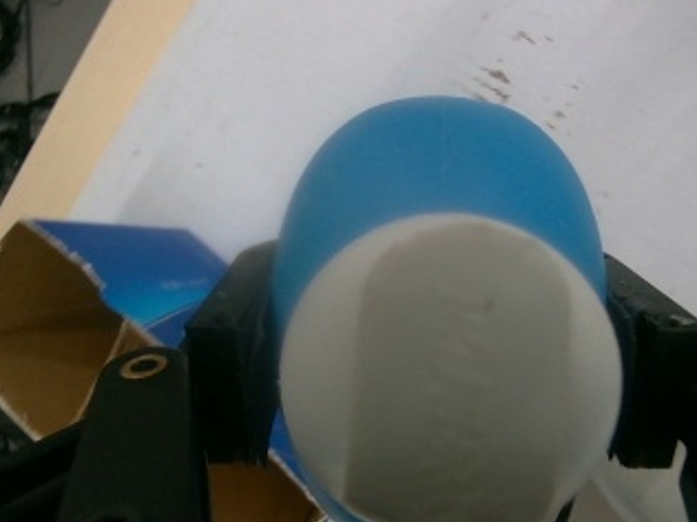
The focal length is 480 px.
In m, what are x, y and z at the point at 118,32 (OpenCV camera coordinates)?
(-0.224, -0.224, 0.477)

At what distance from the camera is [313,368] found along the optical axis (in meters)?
0.065

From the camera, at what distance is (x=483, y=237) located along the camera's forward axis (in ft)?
0.203

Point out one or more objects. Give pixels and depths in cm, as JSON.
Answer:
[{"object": "box", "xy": [47, 293], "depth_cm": 35.6}, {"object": "bottle", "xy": [434, 182], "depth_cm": 7.1}]

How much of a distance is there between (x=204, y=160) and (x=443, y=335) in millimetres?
414

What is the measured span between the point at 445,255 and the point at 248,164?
387 mm

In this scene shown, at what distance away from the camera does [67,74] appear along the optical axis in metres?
1.312

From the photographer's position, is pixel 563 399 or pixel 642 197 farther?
pixel 642 197

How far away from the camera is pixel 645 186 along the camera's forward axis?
0.340m

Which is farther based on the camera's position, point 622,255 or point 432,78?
point 432,78

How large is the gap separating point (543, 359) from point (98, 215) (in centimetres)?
49.4

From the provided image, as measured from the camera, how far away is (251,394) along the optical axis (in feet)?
0.256

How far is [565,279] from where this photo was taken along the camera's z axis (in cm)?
6.2

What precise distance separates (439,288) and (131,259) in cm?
31.3

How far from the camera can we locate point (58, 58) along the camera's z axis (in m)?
1.318

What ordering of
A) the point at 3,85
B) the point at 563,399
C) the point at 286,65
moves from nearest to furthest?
the point at 563,399, the point at 286,65, the point at 3,85

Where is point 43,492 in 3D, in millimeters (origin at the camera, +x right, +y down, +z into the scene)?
(-42, 32, 67)

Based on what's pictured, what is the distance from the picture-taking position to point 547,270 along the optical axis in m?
0.061
